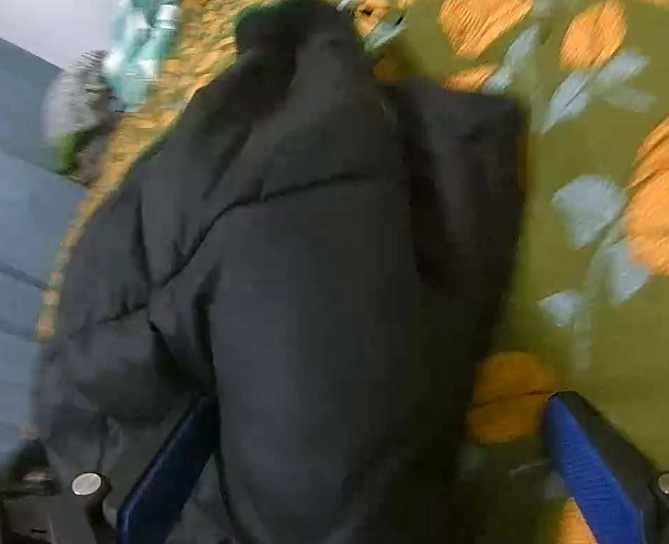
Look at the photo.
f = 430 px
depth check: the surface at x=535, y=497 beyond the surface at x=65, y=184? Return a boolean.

false

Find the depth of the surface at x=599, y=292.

88 millimeters

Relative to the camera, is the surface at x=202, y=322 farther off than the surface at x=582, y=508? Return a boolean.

true

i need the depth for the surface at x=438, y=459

96 millimeters

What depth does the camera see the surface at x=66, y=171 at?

1916 millimeters

